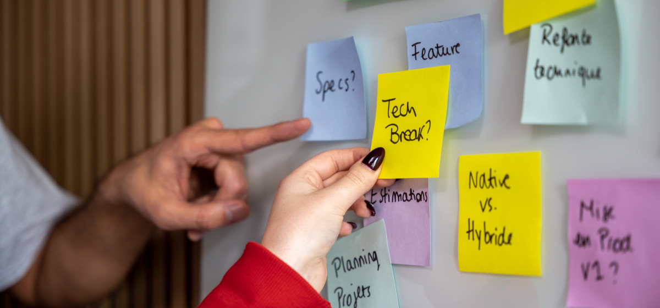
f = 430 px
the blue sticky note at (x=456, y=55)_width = 7.0 centimetres
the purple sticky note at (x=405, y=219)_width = 6.2 centimetres
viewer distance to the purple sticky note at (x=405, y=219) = 32.0 centimetres
